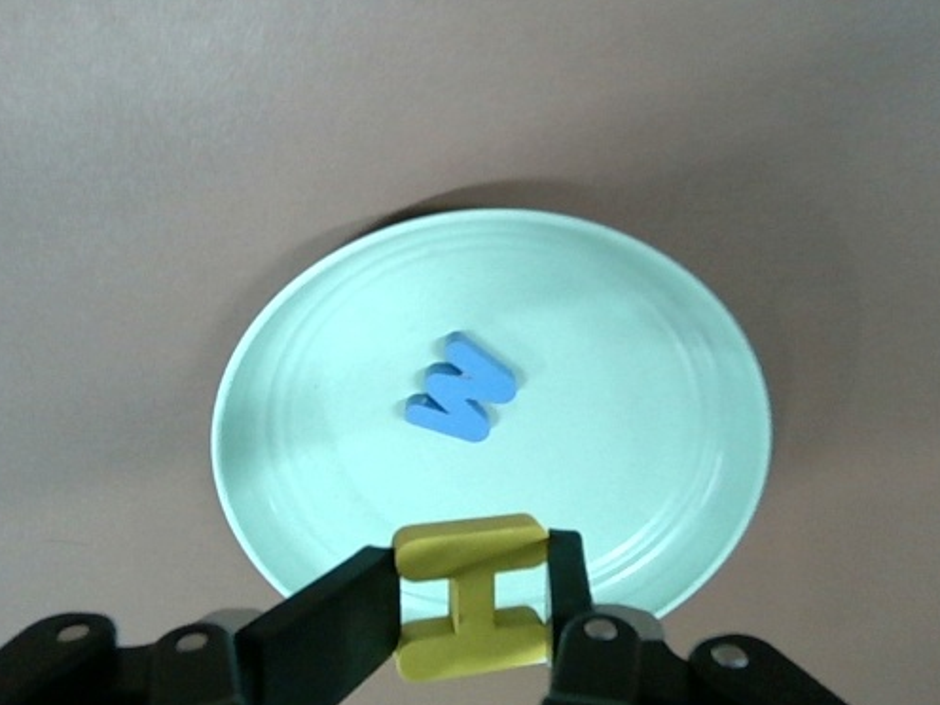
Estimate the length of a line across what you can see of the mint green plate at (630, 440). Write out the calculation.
Real size ≈ 19.0 cm
Edges: (218, 392), (767, 422)
Apparent size = √((767 - 218)² + (422 - 392)²) = 550 px
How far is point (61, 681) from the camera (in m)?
0.10
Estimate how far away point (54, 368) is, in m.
0.27
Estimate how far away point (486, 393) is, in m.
0.27
